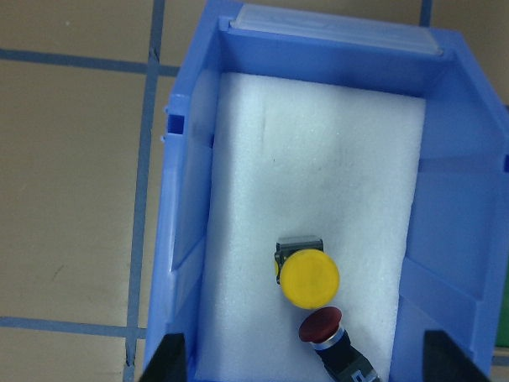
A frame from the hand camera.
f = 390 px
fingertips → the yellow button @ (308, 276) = 9.1 cm
